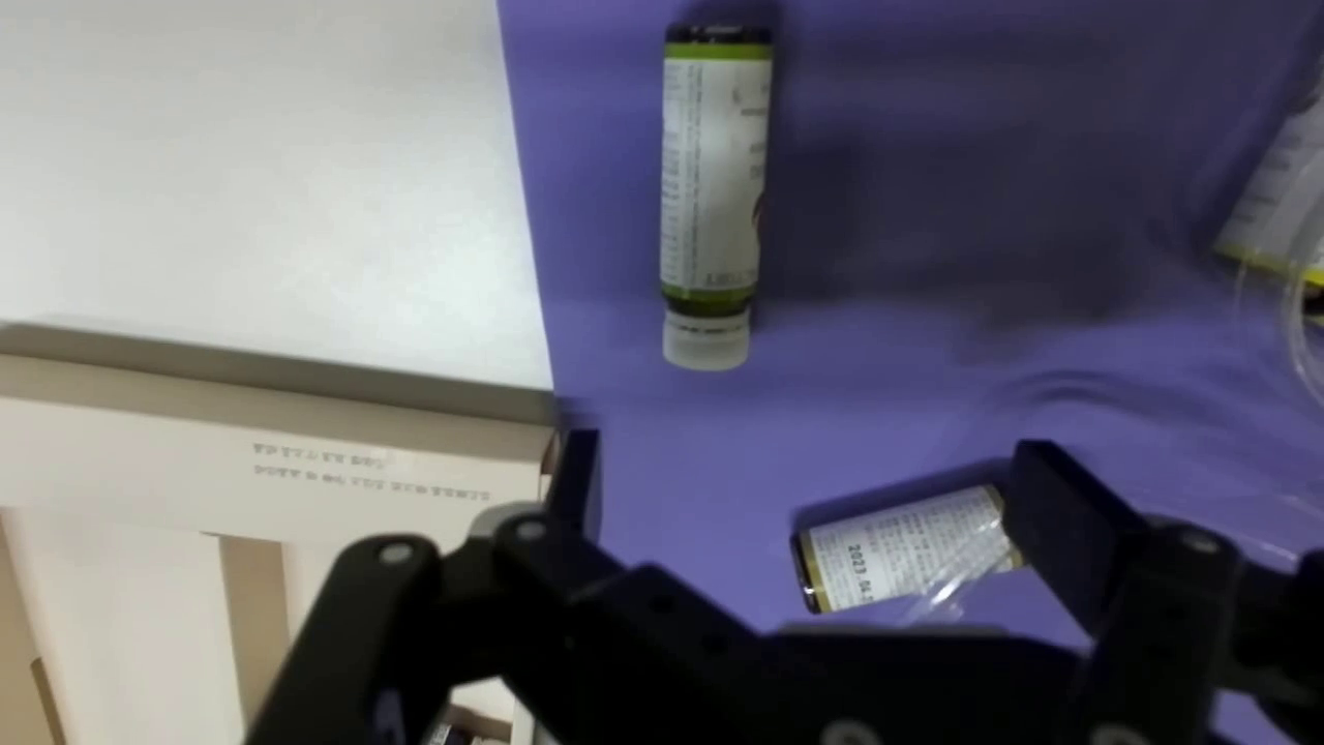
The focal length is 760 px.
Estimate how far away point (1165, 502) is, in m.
0.224
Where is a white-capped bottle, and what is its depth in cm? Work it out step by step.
Location: (713, 186)
Edge pixels: (660, 196), (759, 200)
Apparent span = sqrt((759 - 660)**2 + (200 - 196)**2) = 99 px
Real span ~ 2.3 cm
Depth = focal length * real span / apparent span = 760 * 2.3 / 99 = 17.7 cm
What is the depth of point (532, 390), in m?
0.218
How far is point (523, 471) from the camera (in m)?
0.197
